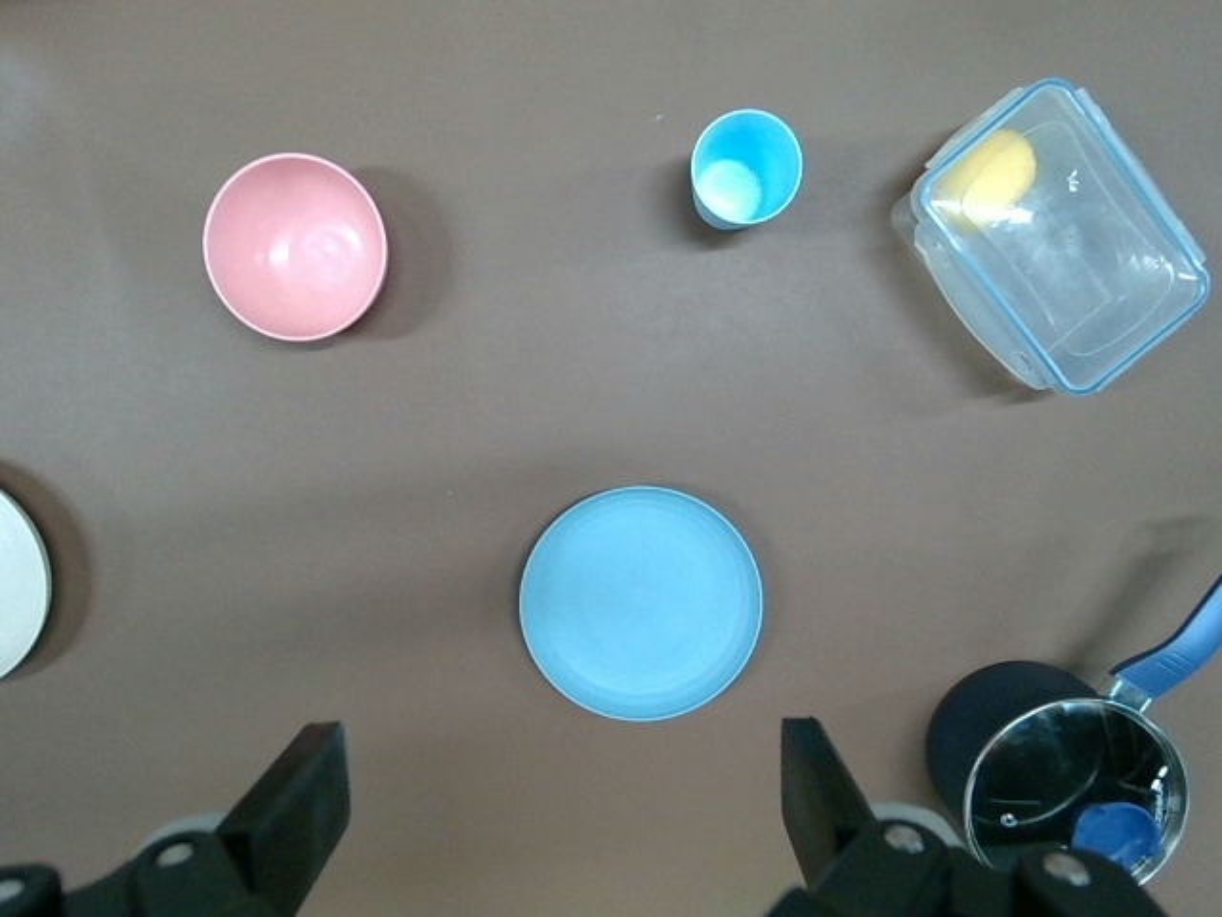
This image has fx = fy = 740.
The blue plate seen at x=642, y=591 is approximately 20.0cm in width.
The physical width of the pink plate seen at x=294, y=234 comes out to 13.3cm.
